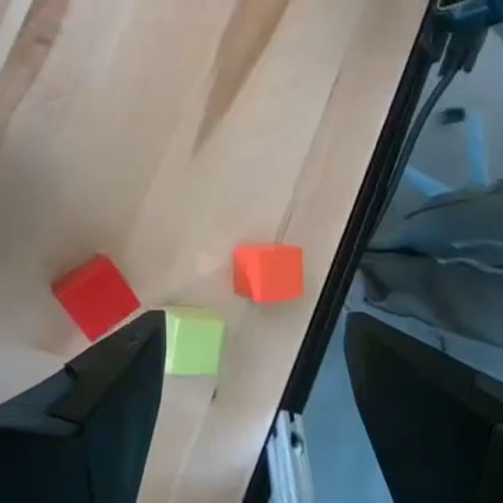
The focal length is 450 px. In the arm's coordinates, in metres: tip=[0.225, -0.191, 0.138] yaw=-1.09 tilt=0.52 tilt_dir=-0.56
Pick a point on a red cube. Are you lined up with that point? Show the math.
Red cube: at (97, 295)
Where the gripper would land: (117, 266)
Offset right in the image ≈ -0.017 m
Offset up in the image ≈ -0.010 m
Image right, in the arm's axes = (cos(yaw), sin(yaw)) = (cos(-1.09), sin(-1.09)) = (0.462, -0.887)
Image up, in the arm's axes = (-sin(yaw), cos(yaw)) = (0.887, 0.462)
Move = offset right · image right + offset up · image up = -0.017 · (0.462, -0.887) + (-0.010) · (0.887, 0.462) = (-0.017, 0.010) m
Goal = tip + move = (0.225, -0.191) + (-0.017, 0.010) = (0.208, -0.181) m
Length of the move = √((-0.017)² + 0.010²) = 0.01972 m
Lined up (within 0.02 m)? 0.01972 < 0.02, so yes
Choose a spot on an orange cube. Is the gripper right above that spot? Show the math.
Orange cube: at (270, 273)
Where the gripper would land: (117, 266)
Offset right in the image ≈ 0.080 m
Offset up in the image ≈ -0.006 m
Image right, in the arm's axes = (cos(yaw), sin(yaw)) = (cos(-1.09), sin(-1.09)) = (0.462, -0.887)
Image up, in the arm's axes = (-sin(yaw), cos(yaw)) = (0.887, 0.462)
Move = offset right · image right + offset up · image up = 0.080 · (0.462, -0.887) + (-0.006) · (0.887, 0.462) = (0.032, -0.074) m
Goal = tip + move = (0.225, -0.191) + (0.032, -0.074) = (0.257, -0.265) m
Length of the move = √(0.032² + (-0.074)²) = 0.081 m
Lined up (within 0.02 m)? 0.081 ≥ 0.02, so no
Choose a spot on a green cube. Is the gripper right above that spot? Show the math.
Green cube: at (193, 343)
Where the gripper would land: (117, 266)
Offset right in the image ≈ 0.032 m
Offset up in the image ≈ -0.039 m
Image right, in the arm's axes = (cos(yaw), sin(yaw)) = (cos(-1.09), sin(-1.09)) = (0.462, -0.887)
Image up, in the arm's axes = (-sin(yaw), cos(yaw)) = (0.887, 0.462)
Move = offset right · image right + offset up · image up = 0.032 · (0.462, -0.887) + (-0.039) · (0.887, 0.462) = (-0.020, -0.046) m
Goal = tip + move = (0.225, -0.191) + (-0.020, -0.046) = (0.205, -0.237) m
Length of the move = √((-0.020)² + (-0.046)²) = 0.050 m
Lined up (within 0.02 m)? 0.050 ≥ 0.02, so no
